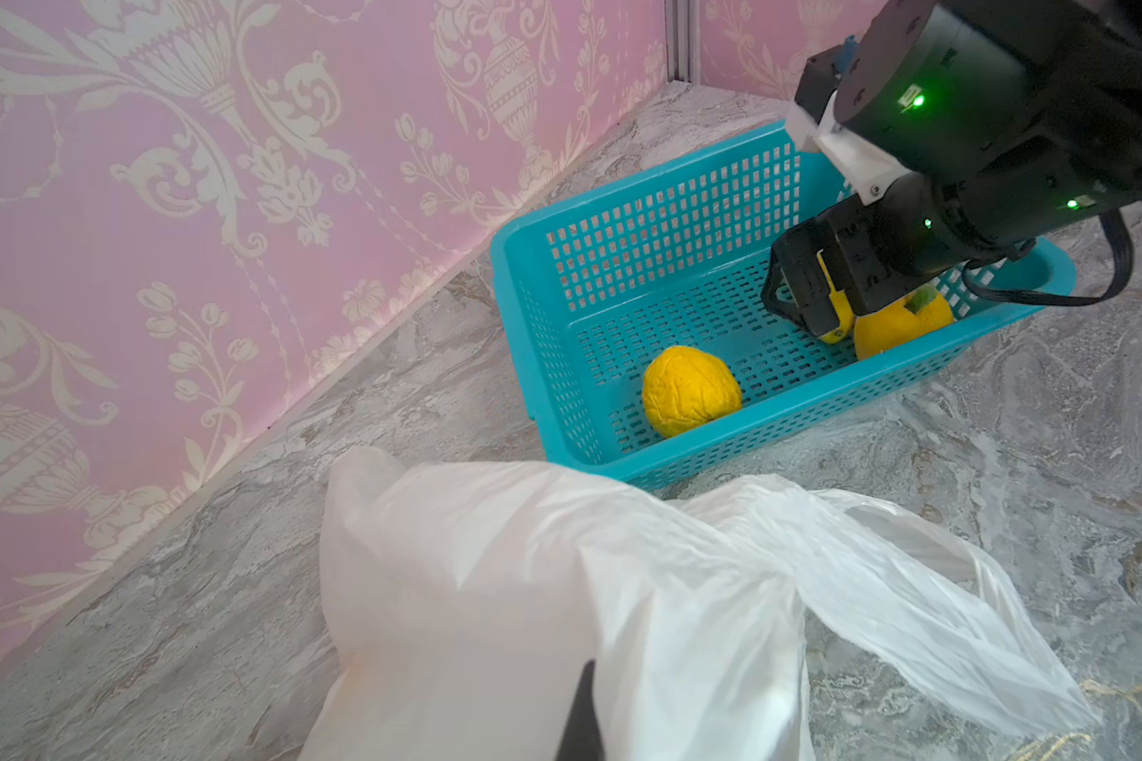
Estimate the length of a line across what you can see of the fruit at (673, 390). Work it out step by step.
Real size ≈ 6.9 cm
Edge pixels: (642, 403), (728, 369)
Size in pixels = sqrt((728 - 642)^2 + (403 - 369)^2) = 92 px
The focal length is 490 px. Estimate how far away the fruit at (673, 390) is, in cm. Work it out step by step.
Depth = focal length * real size / size in pixels = 490 * 6.9 / 92 = 36.8 cm
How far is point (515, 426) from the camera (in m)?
0.44
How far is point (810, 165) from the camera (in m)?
0.46
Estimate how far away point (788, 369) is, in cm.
42.2
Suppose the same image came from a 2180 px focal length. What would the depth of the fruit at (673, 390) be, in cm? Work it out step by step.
Depth = focal length * real size / size in pixels = 2180 * 6.9 / 92 = 163.5 cm
